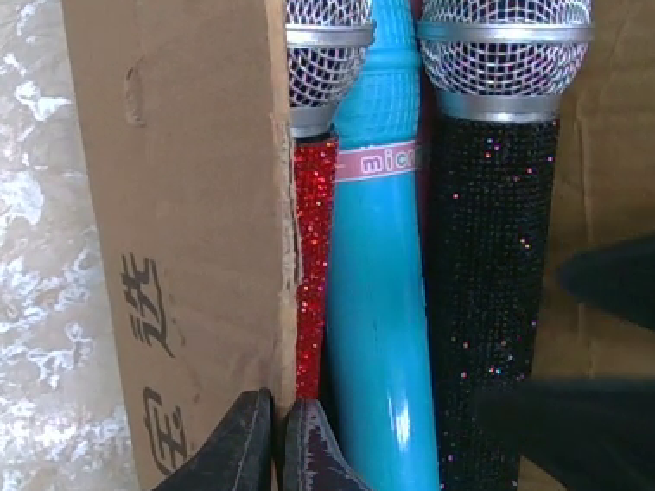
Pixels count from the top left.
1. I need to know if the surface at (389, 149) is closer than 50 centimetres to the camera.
yes
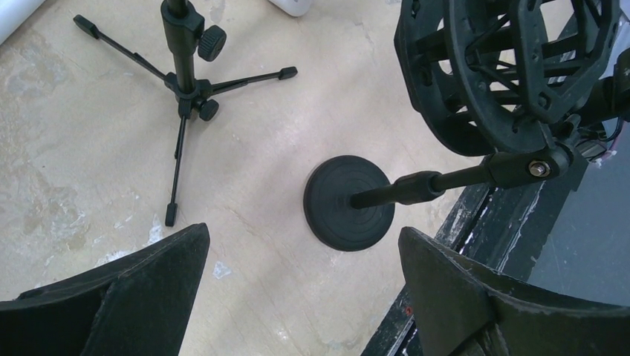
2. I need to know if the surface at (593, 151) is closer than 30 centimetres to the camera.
no
